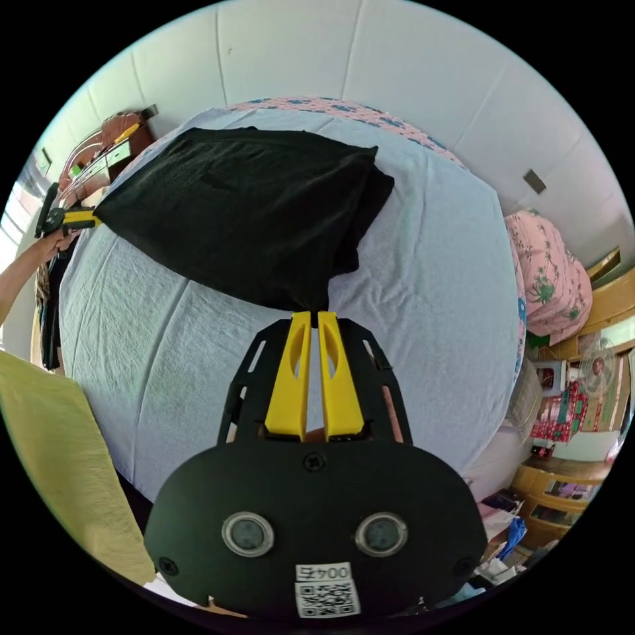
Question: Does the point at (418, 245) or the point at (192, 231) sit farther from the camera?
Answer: The farther one is the point at (418, 245).

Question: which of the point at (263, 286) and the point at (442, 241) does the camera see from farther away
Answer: The point at (442, 241), I'd say.

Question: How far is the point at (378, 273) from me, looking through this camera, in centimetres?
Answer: Roughly 28.3 centimeters.

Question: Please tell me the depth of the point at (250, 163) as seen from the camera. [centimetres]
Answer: The depth is 29.4 centimeters.

